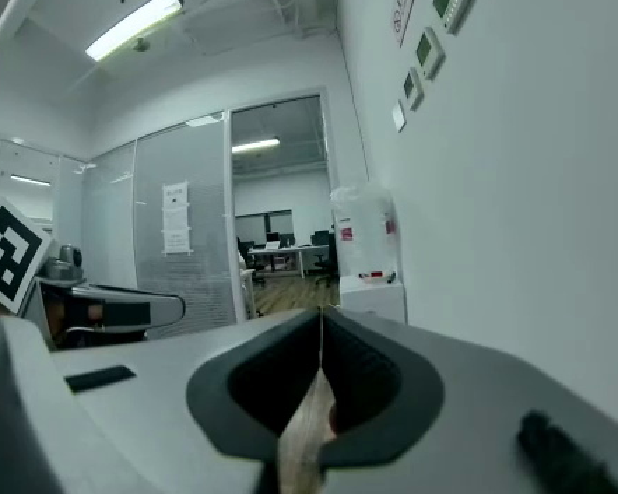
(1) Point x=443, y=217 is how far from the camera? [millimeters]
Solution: ~444 mm.
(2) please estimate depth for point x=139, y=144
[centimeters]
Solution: ~192.1 cm.
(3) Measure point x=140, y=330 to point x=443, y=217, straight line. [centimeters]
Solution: ~56.6 cm.
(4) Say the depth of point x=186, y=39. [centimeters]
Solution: ~159.5 cm.
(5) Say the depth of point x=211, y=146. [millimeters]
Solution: ~1764 mm.
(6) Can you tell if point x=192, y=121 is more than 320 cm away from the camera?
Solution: Nope.
